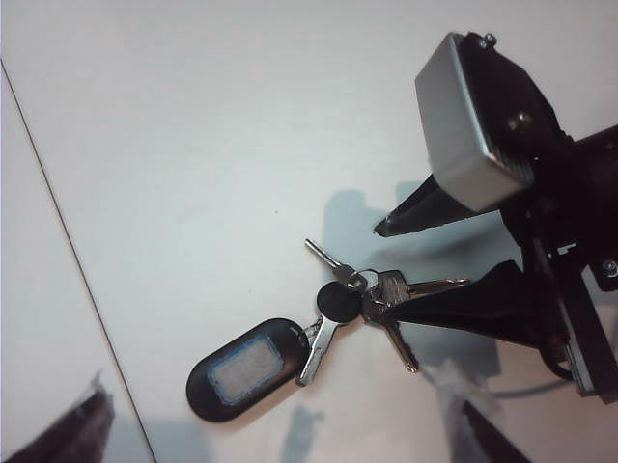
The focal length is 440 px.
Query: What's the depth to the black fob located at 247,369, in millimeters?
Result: 232 millimeters
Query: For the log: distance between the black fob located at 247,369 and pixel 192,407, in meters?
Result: 0.032 meters
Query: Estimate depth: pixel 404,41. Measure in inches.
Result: 15.6 inches
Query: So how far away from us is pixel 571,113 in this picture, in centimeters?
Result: 37.9 centimeters
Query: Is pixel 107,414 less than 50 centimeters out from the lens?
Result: yes
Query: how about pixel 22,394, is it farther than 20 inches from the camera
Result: no
